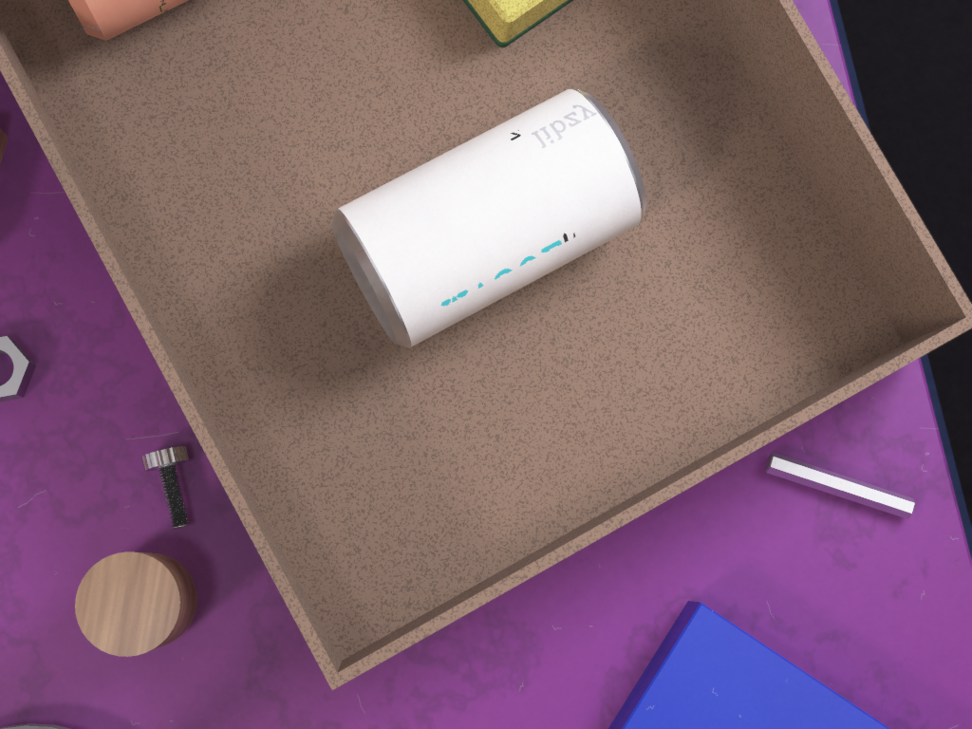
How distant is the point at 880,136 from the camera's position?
134.2 centimetres

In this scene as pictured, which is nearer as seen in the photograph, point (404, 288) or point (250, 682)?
point (404, 288)

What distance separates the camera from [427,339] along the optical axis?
0.652m

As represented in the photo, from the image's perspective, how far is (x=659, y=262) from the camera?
66.5 cm

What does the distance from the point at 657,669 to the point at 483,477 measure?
111 millimetres

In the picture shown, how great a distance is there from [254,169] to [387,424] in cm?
13.0

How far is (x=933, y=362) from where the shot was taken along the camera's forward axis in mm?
1327

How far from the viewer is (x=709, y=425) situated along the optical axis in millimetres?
656

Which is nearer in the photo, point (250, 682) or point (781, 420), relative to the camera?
point (781, 420)

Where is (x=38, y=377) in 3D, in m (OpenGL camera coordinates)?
(-0.196, -0.006, -0.640)

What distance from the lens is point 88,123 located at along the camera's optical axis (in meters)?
0.654

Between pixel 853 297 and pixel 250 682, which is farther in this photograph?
pixel 853 297

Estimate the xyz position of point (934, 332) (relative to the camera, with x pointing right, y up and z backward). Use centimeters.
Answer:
(18.8, 1.3, -61.4)

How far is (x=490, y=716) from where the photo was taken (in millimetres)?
634

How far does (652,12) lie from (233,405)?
26.5 cm

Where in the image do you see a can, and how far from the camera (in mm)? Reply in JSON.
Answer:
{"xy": [491, 215], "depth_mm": 594}

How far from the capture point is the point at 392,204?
0.597 meters

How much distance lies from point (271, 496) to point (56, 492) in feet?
0.304

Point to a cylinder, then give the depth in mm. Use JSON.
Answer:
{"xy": [135, 603], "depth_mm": 574}
